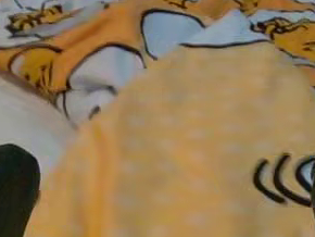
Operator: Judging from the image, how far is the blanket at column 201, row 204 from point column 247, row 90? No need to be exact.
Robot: 13 cm
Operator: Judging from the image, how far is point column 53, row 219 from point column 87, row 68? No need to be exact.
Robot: 18 cm
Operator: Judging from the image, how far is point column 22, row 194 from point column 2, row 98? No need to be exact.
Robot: 44 cm
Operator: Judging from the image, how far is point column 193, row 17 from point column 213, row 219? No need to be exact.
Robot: 32 cm
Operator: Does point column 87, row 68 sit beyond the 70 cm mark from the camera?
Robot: no
